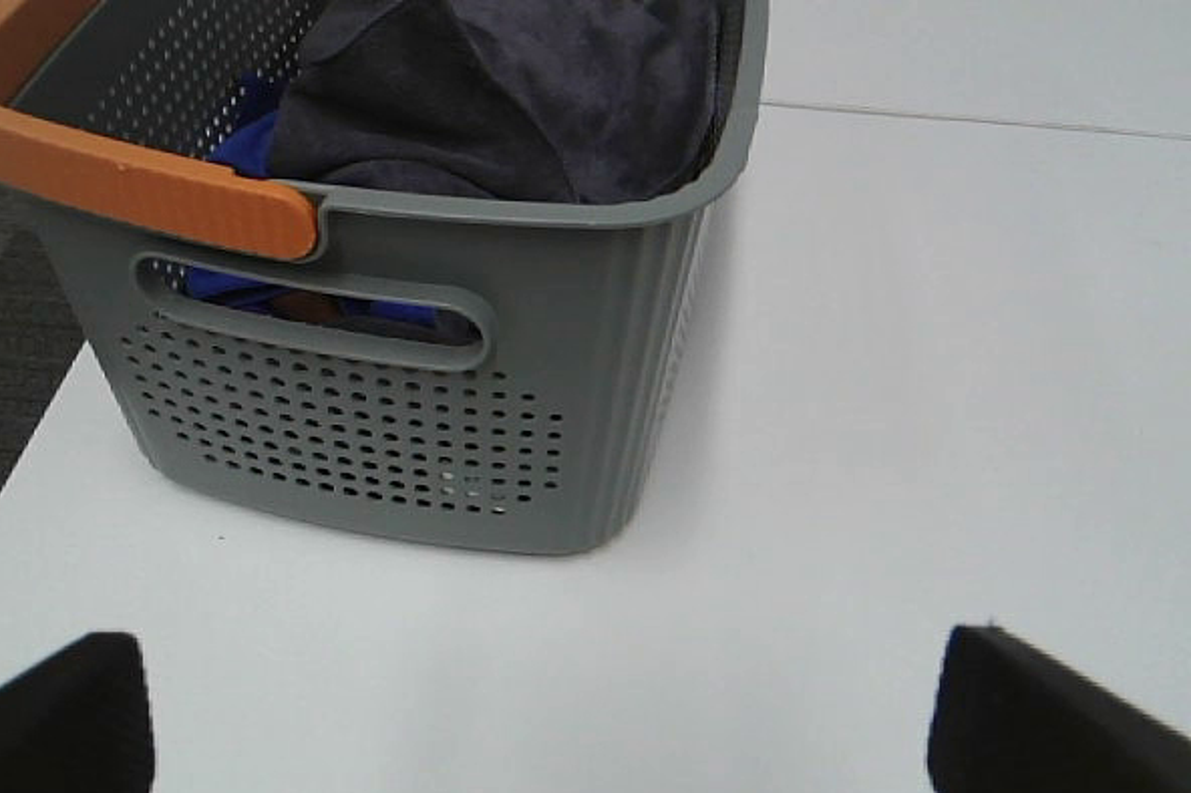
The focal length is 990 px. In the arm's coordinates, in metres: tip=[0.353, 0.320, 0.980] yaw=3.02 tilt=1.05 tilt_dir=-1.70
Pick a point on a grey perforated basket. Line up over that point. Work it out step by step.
Grey perforated basket: at (405, 405)
Going straight down, the gripper lands: below the image
Offset right in the image: about -0.043 m
Offset up in the image: about 0.184 m
Image right, in the arm's axes = (cos(yaw), sin(yaw)) = (cos(3.02), sin(3.02)) = (-0.993, 0.121)
Image up, in the arm's axes = (-sin(yaw), cos(yaw)) = (-0.121, -0.993)
Move = offset right * image right + offset up * image up = -0.043 * (-0.993, 0.121) + 0.184 * (-0.121, -0.993) = (0.020, -0.188) m
Target = tip + move = (0.353, 0.320) + (0.020, -0.188) = (0.373, 0.132) m
Distance to move = sqrt(0.020^2 + (-0.188)^2) = 0.189 m
Lined up to begin with (within 0.02 m)? 0.189 >= 0.02, so no
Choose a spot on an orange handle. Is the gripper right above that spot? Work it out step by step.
Orange handle: at (125, 172)
Going straight down, the gripper lands: below the image
Offset right in the image: about -0.118 m
Offset up in the image: about 0.190 m
Image right, in the arm's axes = (cos(yaw), sin(yaw)) = (cos(3.02), sin(3.02)) = (-0.993, 0.121)
Image up, in the arm's axes = (-sin(yaw), cos(yaw)) = (-0.121, -0.993)
Move = offset right * image right + offset up * image up = -0.118 * (-0.993, 0.121) + 0.190 * (-0.121, -0.993) = (0.094, -0.203) m
Target = tip + move = (0.353, 0.320) + (0.094, -0.203) = (0.447, 0.117) m
Distance to move = sqrt(0.094^2 + (-0.203)^2) = 0.224 m
Lined up (within 0.02 m)? 0.224 >= 0.02, so no
